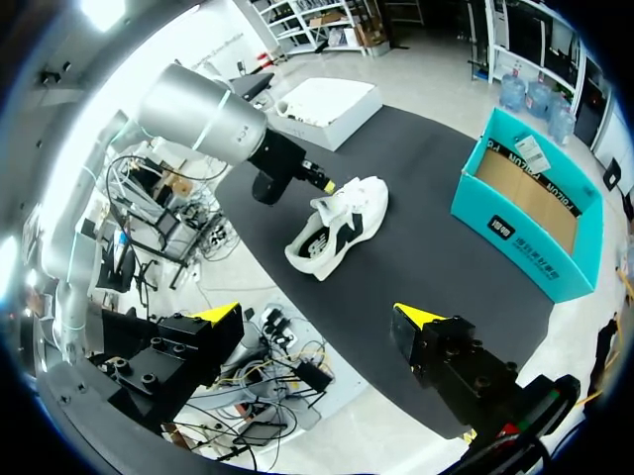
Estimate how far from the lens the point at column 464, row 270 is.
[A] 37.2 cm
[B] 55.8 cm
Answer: A
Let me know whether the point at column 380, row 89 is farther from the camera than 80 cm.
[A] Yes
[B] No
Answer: A
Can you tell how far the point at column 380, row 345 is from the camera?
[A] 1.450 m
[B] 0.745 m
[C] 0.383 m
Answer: C
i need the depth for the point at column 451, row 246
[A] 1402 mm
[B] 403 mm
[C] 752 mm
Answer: B
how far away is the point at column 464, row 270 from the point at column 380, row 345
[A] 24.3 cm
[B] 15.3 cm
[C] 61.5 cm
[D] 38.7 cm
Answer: A
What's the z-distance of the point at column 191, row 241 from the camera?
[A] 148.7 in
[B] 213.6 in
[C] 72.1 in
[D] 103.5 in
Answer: C
